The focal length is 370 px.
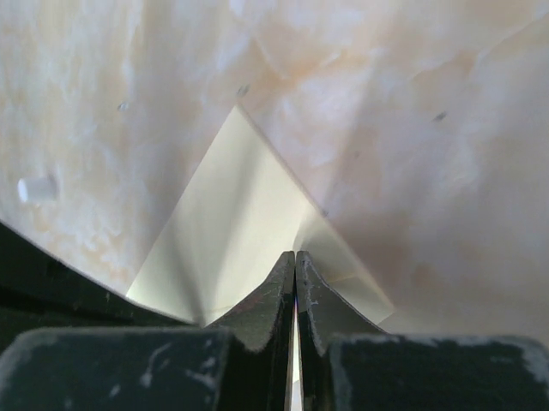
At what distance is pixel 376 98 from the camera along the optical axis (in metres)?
0.122

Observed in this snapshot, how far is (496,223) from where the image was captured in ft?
0.335

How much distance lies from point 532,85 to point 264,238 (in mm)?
114

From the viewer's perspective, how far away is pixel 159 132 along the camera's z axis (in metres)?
0.211

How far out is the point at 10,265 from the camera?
141 mm

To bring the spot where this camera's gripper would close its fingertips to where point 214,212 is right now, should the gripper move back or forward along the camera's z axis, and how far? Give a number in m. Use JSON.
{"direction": "forward", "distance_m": 0.039}

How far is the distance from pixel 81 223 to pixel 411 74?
0.273m

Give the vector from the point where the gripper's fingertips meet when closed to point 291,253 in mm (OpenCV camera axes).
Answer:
(-3, -4, -10)

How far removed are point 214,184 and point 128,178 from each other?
0.084m

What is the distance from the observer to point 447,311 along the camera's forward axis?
4.54 inches

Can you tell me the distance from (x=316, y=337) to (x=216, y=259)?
128mm

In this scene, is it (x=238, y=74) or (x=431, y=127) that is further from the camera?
(x=238, y=74)

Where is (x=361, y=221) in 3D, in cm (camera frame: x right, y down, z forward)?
(3.2, 0.6, 13.3)

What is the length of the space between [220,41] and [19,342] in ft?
0.522

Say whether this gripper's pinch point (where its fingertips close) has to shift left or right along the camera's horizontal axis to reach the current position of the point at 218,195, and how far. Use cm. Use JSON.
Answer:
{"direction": "left", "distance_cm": 3.6}

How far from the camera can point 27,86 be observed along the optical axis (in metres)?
0.338

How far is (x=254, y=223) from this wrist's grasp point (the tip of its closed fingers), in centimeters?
3.1

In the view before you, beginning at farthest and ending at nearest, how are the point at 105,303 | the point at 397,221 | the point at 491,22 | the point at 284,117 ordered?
the point at 105,303 > the point at 284,117 > the point at 397,221 > the point at 491,22

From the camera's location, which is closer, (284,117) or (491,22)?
(491,22)

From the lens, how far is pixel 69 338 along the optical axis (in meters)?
0.035

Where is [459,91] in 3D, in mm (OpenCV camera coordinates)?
(54, -34, 105)

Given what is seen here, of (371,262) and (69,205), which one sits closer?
(371,262)

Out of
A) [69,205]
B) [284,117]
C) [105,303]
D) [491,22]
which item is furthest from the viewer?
[69,205]

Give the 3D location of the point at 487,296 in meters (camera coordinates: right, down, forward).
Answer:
(0.065, 0.028, 0.106)

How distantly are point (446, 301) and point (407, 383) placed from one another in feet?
0.320

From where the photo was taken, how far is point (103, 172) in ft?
0.863

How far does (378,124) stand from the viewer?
12.3 centimetres
